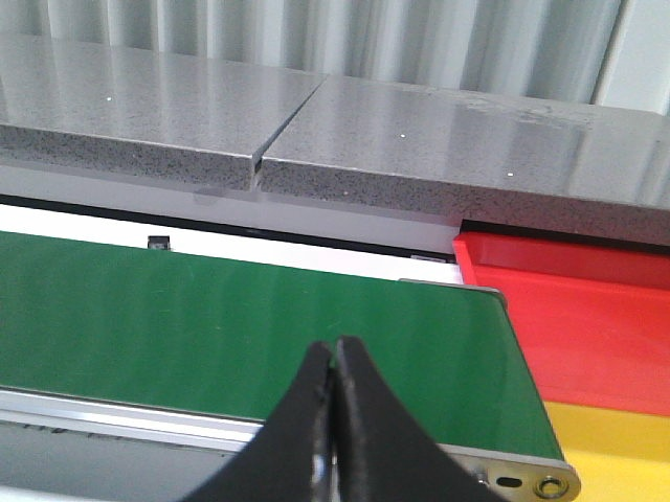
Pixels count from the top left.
Distance of the spot at (x=554, y=421) from camera < 45 cm? True or false?
=> true
What distance is the spot at (x=592, y=249) from the camera at? I need it in cm. No need to be exact. Reply in plain English.
=> The camera is 53 cm from the spot at (x=592, y=249).
Between the spot at (x=454, y=159) and the spot at (x=296, y=244), what's the distance? I need it in cm. No need to be exact. Reply in plain English.
=> My estimate is 20 cm.
